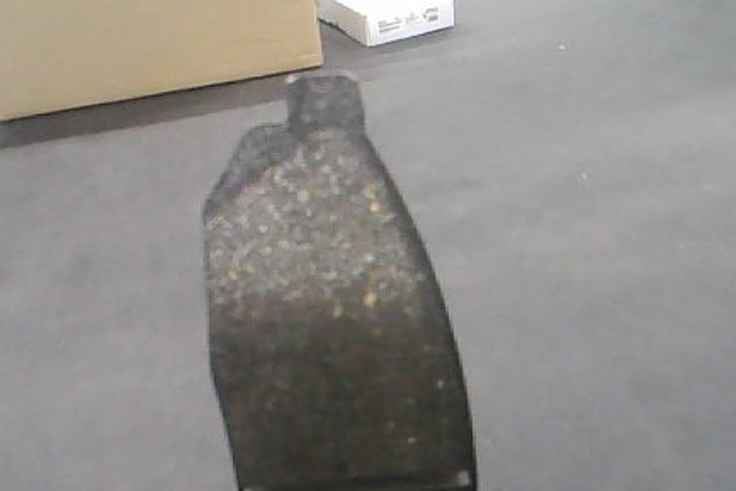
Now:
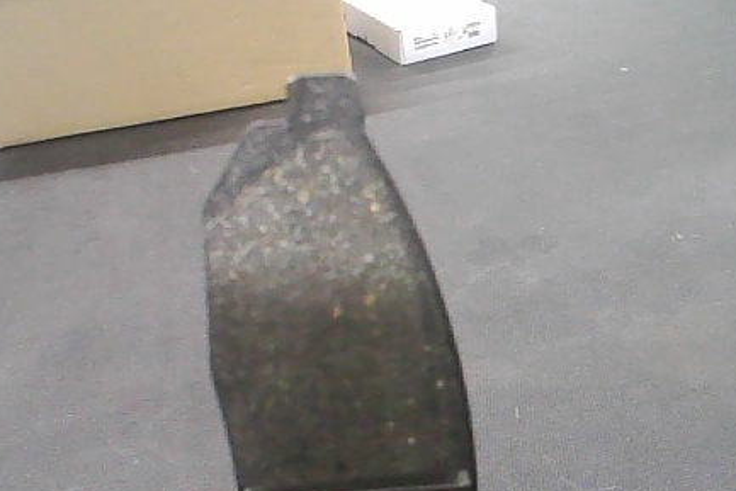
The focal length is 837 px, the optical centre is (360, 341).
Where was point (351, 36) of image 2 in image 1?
[322, 22]
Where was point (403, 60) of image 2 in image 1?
[369, 42]
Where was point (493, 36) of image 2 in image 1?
[450, 21]
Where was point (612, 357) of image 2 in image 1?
[517, 263]
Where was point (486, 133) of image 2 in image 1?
[437, 101]
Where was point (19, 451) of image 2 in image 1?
[33, 343]
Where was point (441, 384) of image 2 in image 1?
moved
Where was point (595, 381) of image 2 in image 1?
[501, 280]
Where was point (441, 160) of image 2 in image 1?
[395, 123]
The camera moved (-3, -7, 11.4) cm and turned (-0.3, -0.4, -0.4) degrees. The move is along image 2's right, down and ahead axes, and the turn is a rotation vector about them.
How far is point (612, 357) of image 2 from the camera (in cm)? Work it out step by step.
Same point in image 1: (517, 263)
Lens distortion: small
Corrected for the turn = (517, 263) rotated by (0.3, 0.4, 0.4) degrees = (524, 260)
Shift in y = 260 - 357 = -97 px
Pixels from centre = 260 - 341 = -81 px
Depth = (focal length × move down - pixels from centre × move ahead) / shift = (837 × (-7) - (-81) × 11.4) / (-97) = (-5859 - (-923.4)) / (-97) = -4935.6 / (-97) = 50.9 cm
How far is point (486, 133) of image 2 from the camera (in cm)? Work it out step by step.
Same point in image 1: (437, 101)
Lens distortion: small
Corrected for the turn = (437, 101) rotated by (0.3, 0.4, 0.4) degrees = (445, 97)
Shift in x = 445 - 486 = -41 px
Pixels from centre = 445 - 360 = 85 px
Depth = (focal length × move right - pixels from centre × move ahead) / shift = (837 × (-3) - 85 × 11.4) / (-41) = (-2511 - 969) / (-41) = -3480 / (-41) = 84.9 cm
